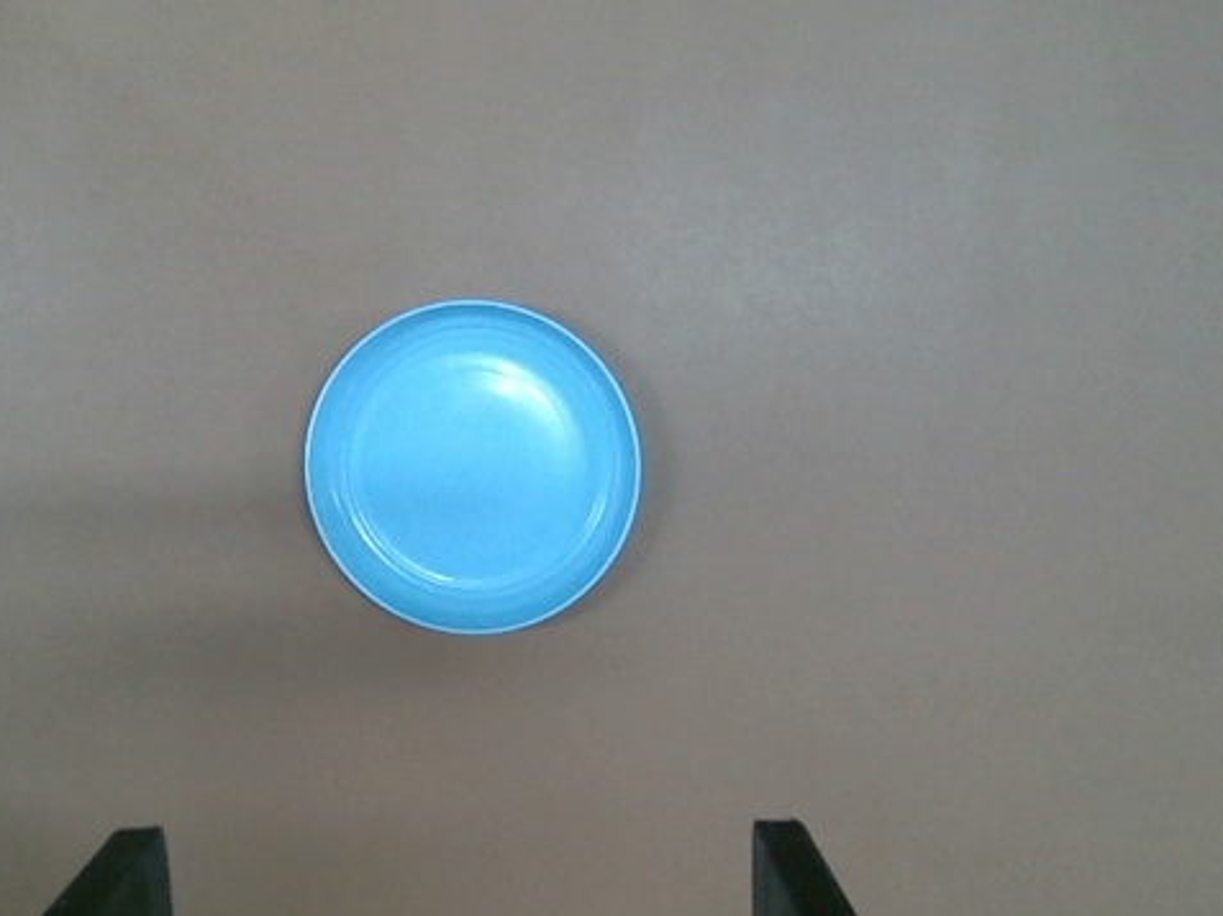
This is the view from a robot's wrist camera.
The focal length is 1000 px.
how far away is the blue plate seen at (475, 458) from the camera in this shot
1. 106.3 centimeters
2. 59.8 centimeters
2
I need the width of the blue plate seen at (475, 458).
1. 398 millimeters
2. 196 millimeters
2
